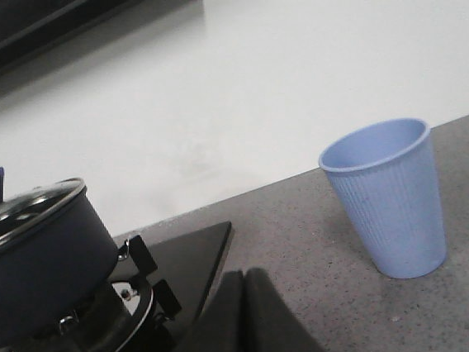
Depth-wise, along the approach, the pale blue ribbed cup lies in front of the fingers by 16.4 centimetres.
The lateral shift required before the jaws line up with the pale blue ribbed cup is 9.7 centimetres to the right.
